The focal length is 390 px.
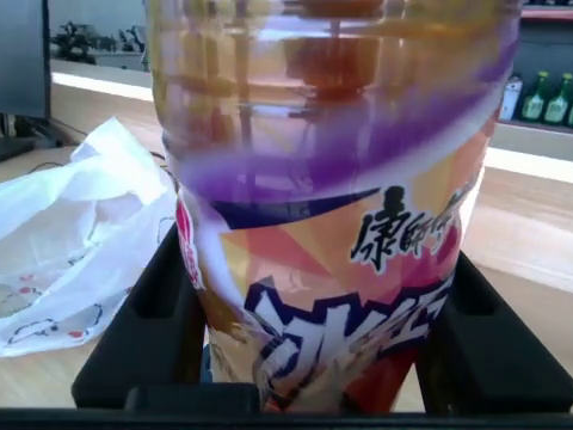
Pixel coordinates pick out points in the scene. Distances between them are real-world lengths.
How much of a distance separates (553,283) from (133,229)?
17.21 inches

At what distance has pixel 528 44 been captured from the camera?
1573 millimetres

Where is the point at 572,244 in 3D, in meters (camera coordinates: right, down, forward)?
(0.288, 0.030, 0.400)

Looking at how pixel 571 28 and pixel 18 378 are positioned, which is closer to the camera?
pixel 18 378

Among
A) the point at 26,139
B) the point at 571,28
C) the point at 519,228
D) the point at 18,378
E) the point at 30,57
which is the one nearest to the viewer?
the point at 18,378

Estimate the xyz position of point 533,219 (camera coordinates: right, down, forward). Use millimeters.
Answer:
(256, 4, 411)

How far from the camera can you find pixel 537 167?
383 millimetres

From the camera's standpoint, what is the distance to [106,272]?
1.061ft

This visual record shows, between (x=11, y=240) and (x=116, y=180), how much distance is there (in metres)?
0.14

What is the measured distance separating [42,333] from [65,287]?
3.7 centimetres

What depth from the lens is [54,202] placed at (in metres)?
0.47

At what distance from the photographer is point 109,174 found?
475 millimetres

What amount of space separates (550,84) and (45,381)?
1.88 meters

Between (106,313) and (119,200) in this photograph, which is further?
(119,200)

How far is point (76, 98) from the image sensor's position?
781mm

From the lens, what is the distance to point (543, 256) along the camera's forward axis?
0.42 metres

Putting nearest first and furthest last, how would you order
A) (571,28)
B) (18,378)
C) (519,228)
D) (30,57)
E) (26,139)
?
1. (18,378)
2. (519,228)
3. (30,57)
4. (26,139)
5. (571,28)

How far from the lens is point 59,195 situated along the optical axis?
18.74 inches

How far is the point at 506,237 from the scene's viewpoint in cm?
43.3

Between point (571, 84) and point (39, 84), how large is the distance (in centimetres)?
176.8

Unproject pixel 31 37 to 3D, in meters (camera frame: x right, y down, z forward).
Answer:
(-0.405, -0.282, 0.602)

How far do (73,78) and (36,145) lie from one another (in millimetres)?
244

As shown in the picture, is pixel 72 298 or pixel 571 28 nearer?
pixel 72 298
